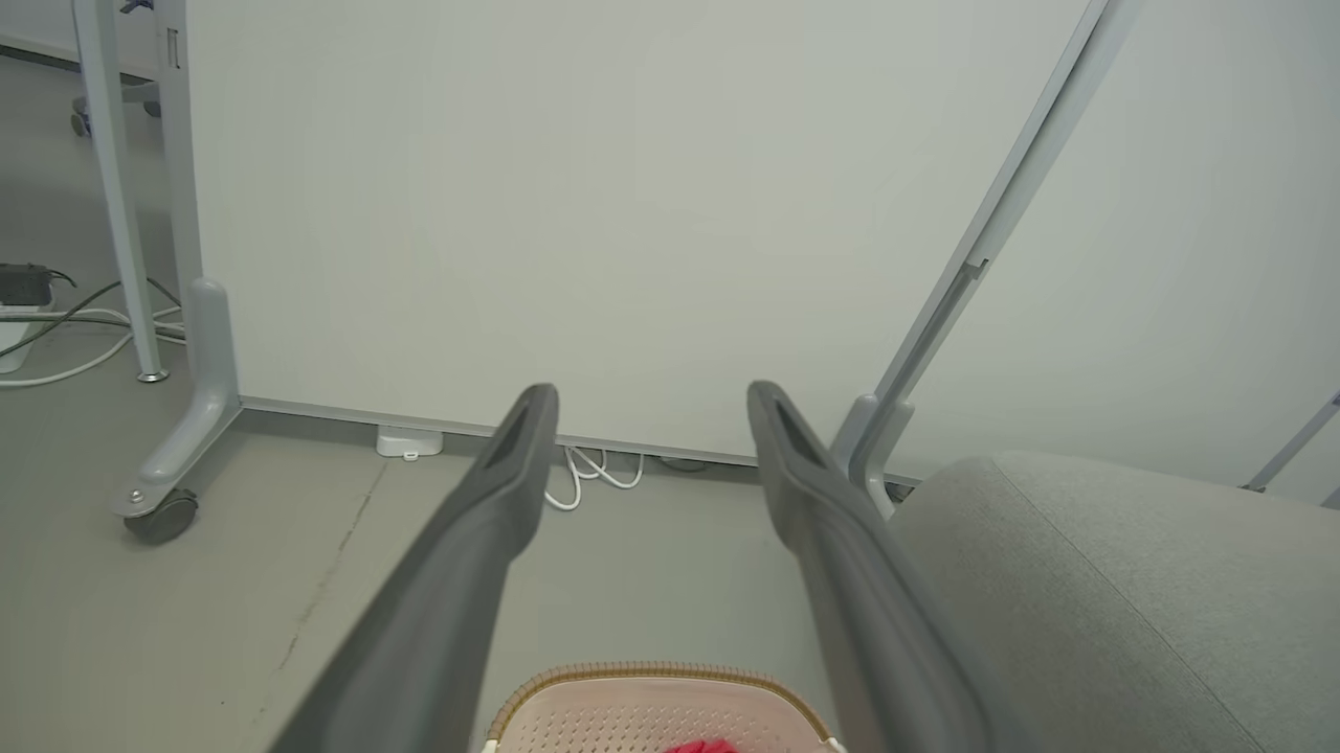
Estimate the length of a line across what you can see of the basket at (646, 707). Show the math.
True span ≈ 25.5 cm
Endpoints: (501, 707), (809, 707)
Apparent span = 809 - 501 = 308 px
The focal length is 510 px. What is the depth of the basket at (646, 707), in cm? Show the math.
Depth = focal length * true span / apparent span = 510 * 25.5 / 308 = 42.2 cm
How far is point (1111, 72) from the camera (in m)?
0.65
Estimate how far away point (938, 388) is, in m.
0.89
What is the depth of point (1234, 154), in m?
0.72
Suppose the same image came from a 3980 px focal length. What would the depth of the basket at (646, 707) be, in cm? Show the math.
Depth = focal length * true span / apparent span = 3980 * 25.5 / 308 = 329.5 cm
